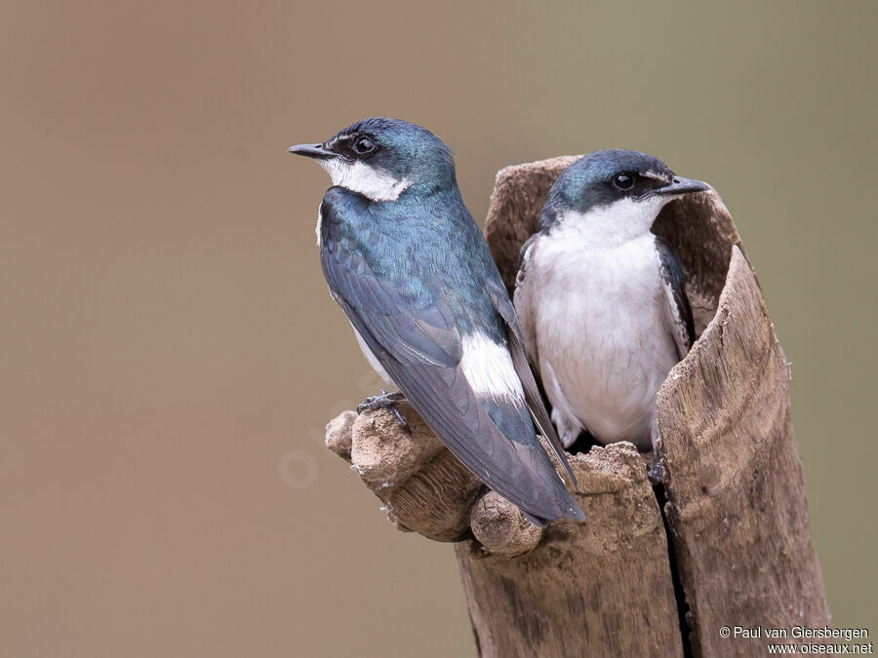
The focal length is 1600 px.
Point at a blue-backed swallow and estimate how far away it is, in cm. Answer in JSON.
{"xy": [435, 305], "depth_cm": 40.4}
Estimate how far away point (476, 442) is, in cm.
37.9
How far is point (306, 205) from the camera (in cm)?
60.2
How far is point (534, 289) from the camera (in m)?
0.461
